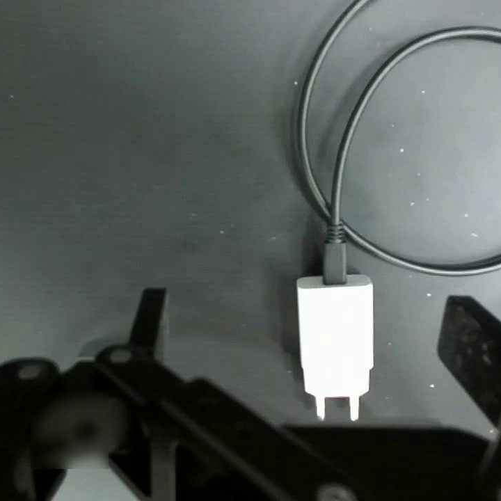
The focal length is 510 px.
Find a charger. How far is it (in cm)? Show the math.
Location: (335, 336)
Opposite edges: (300, 349), (372, 346)
Span in pixels = √((372 - 300)² + (349 - 346)²) = 72 px
True span ≈ 3.8 cm
Distance from the camera = focal length × true span / span in pixels = 510 × 3.8 / 72 = 26.9 cm
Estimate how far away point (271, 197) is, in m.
0.281
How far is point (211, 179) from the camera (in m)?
0.282
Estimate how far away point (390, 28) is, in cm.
25.3
